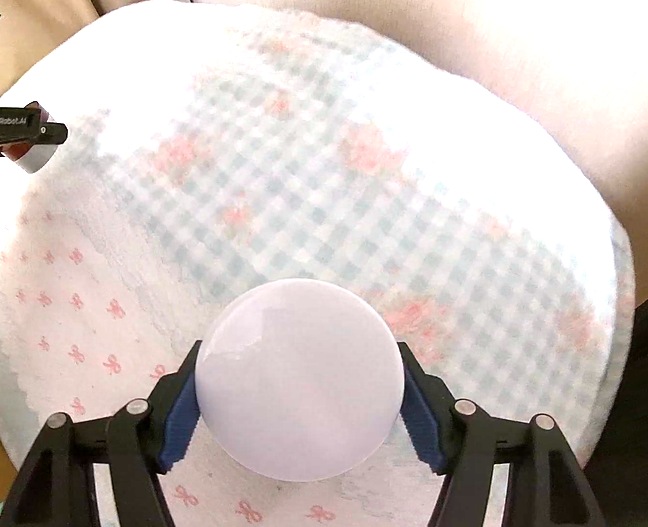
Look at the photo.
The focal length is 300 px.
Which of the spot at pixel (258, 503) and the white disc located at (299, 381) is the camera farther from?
spot at pixel (258, 503)
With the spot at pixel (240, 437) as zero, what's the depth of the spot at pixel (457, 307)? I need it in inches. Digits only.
3.1
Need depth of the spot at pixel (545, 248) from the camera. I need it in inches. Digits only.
7.2
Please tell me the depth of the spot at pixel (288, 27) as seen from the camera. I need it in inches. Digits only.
10.9
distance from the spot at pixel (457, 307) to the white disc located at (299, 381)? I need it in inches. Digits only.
4.6
